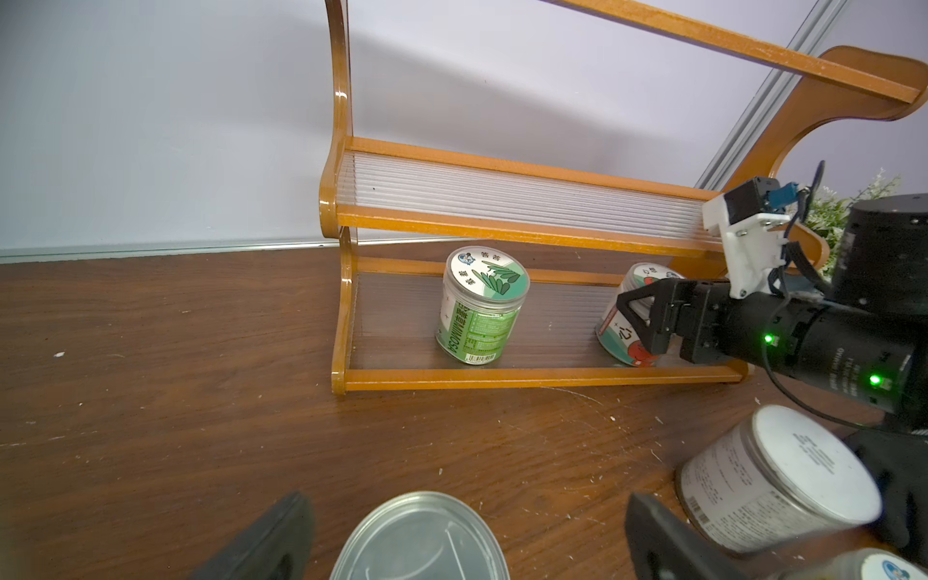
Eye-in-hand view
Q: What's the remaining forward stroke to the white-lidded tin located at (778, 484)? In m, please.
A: Roughly 0.09 meters ahead of the tips.
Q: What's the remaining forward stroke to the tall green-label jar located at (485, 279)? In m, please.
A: Roughly 0.22 meters ahead of the tips.
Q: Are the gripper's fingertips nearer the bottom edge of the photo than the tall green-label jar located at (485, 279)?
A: Yes.
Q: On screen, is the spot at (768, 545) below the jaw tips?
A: Yes.
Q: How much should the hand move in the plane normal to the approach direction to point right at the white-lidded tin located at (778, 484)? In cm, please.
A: Go 22 centimeters right and 12 centimeters down.
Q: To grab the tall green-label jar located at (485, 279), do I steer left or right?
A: From what I can see, right.
